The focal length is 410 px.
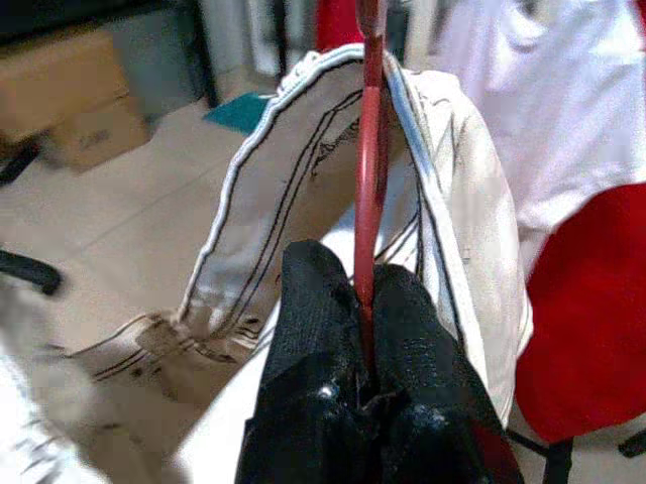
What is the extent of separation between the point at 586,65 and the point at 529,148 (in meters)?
0.109

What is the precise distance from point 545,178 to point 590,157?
0.055 metres

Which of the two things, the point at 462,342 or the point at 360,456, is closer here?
the point at 360,456

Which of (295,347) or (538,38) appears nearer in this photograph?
(295,347)

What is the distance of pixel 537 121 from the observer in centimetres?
45.6

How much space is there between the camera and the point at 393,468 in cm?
5.8

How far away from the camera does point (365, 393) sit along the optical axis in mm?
63

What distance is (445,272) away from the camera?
0.097 meters

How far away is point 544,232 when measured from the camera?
1.637 ft

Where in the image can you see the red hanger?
[370,151]

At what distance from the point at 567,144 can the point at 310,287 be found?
45.9 centimetres

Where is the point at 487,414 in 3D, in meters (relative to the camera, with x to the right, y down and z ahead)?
(0.024, 0.025, 0.059)

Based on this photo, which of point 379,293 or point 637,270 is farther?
point 637,270

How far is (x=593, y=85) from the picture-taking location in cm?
38.6

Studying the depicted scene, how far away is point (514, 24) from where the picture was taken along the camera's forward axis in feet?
1.526

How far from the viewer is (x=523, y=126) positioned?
47.7 centimetres

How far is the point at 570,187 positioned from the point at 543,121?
78 mm

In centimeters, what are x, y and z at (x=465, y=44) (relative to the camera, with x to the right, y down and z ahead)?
(19.6, -26.6, 55.7)
